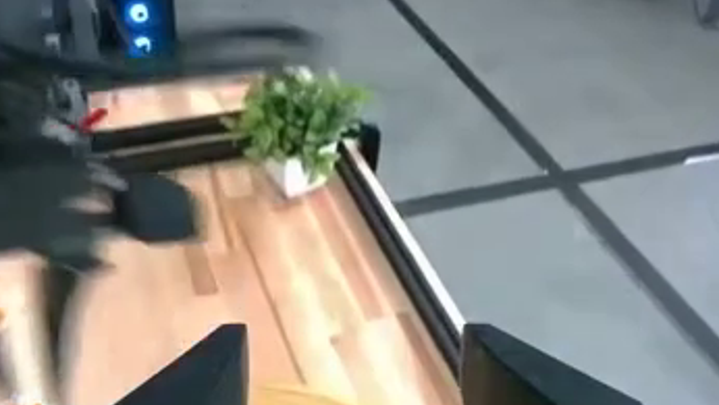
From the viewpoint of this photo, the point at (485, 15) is 3.17 meters away.
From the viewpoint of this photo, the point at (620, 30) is 3.20 meters away.
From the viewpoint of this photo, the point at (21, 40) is 0.24 meters away.
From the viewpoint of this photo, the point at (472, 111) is 2.57 meters away.
